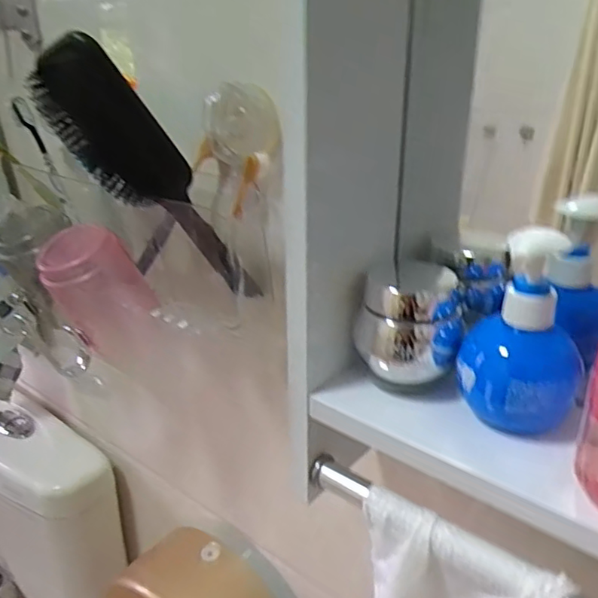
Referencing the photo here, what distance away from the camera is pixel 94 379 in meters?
1.000

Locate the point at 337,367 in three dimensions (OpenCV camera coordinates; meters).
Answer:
(0.026, 0.047, 0.400)

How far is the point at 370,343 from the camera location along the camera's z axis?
37.9 centimetres

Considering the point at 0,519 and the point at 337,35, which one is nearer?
the point at 337,35

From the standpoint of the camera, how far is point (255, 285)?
0.527 metres

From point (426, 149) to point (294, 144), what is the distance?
138 mm

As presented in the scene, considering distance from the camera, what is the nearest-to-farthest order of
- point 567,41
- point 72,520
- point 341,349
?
point 341,349 < point 72,520 < point 567,41

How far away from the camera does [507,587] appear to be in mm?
331

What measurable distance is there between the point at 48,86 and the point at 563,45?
1.858m

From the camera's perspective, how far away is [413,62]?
37.8 centimetres

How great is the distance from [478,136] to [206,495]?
5.039 ft

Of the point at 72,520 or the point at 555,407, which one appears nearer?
the point at 555,407

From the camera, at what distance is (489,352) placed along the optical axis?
34.6cm

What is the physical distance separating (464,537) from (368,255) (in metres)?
0.186

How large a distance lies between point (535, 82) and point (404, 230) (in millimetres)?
1719

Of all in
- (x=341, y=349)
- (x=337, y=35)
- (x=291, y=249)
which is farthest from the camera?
(x=341, y=349)

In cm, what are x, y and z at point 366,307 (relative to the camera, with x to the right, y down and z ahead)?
(4.3, 0.6, 37.3)

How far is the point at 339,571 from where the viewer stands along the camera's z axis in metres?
0.697

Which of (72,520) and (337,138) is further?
(72,520)

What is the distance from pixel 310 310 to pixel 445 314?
3.32 inches

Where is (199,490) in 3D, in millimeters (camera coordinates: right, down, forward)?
(-135, 260, 795)

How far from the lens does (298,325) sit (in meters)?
0.367

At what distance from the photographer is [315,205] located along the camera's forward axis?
1.112ft
